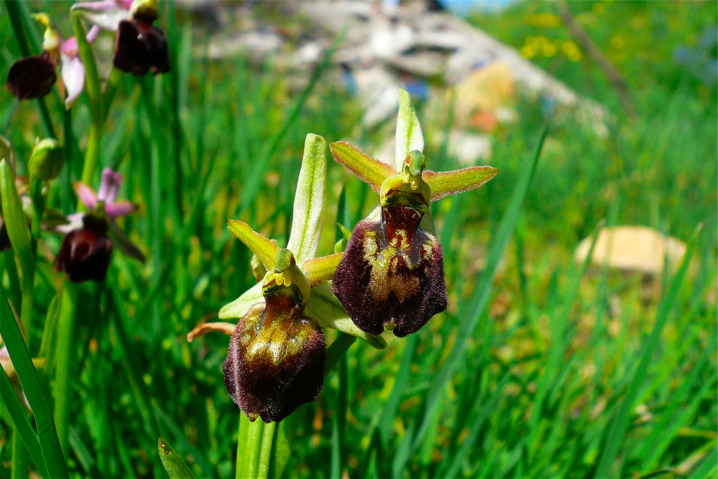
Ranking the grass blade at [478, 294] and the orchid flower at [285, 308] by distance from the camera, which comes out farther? the grass blade
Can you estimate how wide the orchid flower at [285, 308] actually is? approx. 0.02 meters
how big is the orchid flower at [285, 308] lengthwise approx. 0.04 meters
